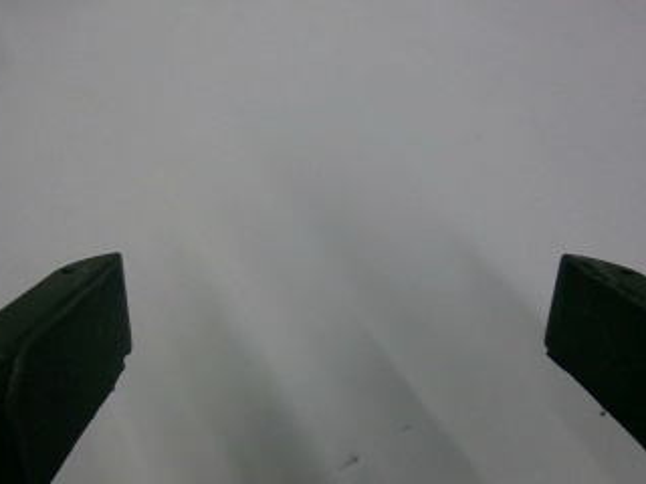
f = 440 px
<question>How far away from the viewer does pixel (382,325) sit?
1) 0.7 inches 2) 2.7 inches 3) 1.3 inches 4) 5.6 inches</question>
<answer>4)</answer>
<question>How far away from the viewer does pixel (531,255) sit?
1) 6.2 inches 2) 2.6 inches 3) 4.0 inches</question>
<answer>1)</answer>
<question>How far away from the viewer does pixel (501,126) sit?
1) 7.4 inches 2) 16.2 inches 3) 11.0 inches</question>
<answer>1)</answer>
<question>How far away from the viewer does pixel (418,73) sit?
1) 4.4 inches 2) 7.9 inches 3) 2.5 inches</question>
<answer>2)</answer>
